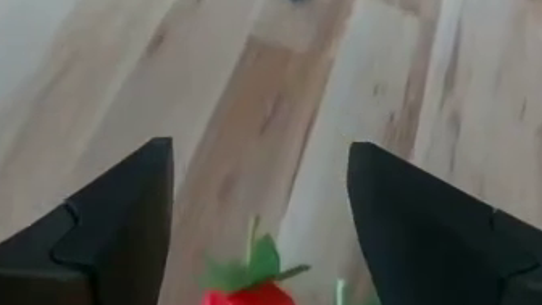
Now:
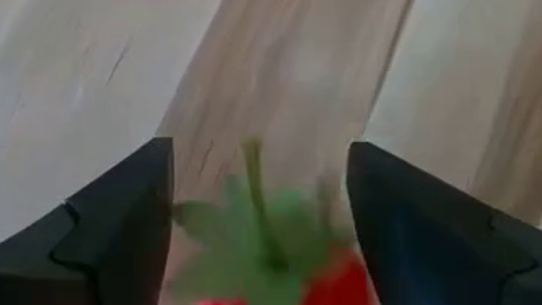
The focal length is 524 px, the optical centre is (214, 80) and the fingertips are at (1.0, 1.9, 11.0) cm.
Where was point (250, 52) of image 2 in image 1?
[212, 182]
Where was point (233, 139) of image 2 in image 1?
[203, 231]
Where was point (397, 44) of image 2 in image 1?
[296, 179]
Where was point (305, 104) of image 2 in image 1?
[244, 213]
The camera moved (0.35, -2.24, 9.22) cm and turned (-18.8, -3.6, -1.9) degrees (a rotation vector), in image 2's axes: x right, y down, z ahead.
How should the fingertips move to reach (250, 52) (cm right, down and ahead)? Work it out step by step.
Same point in image 1: (212, 182)
Lens distortion: small
With the camera's turn undone = (212, 182) rotated by (18.8, 3.6, 1.9) degrees = (245, 9)
Shift in y = 9 − 52 = -43 px
Pixels from centre = 9 − 80 = -71 px
Depth = (focal length × move down − pixels from centre × move ahead) ÷ shift = (524 × (-2.24) − (-71) × 9.22) ÷ (-43) = (-1173.76 − (-654.62)) ÷ (-43) = -519.14 ÷ (-43) = 12.1 cm
Right of the camera = (x − centre x) × depth ÷ focal length = (250 − 214) × 12.1 ÷ 524 = 0.8 cm
Down from the camera = (y − centre y) × depth ÷ focal length = (52 − 80) × 12.1 ÷ 524 = -0.6 cm
From the fingertips = (right, down, depth) − fingertips = (0.8, -0.6, 12.1) − (1.0, 1.9, 11.0) = (-0.2, -2.5, 1.1) cm
Between the fingers? no
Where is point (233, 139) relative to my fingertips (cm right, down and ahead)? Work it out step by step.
Same point in image 1: (203, 231)
Lens distortion: small
With the camera's turn undone = (203, 231) rotated by (18.8, 3.6, 1.9) degrees = (234, 55)
Shift in y = 55 − 139 = -84 px
Pixels from centre = 55 − 80 = -25 px
Depth = (focal length × move down − pixels from centre × move ahead) ÷ shift = (524 × (-2.24) − (-25) × 9.22) ÷ (-84) = (-1173.76 − (-230.5)) ÷ (-84) = -943.26 ÷ (-84) = 11.2 cm
Right of the camera = (x − centre x) × depth ÷ focal length = (233 − 214) × 11.2 ÷ 524 = 0.4 cm
Down from the camera = (y − centre y) × depth ÷ focal length = (139 − 80) × 11.2 ÷ 524 = 1.3 cm
From the fingertips = (right, down, depth) − fingertips = (0.4, 1.3, 11.2) − (1.0, 1.9, 11.0) = (-0.6, -0.6, 0.2) cm
Between the fingers? yes
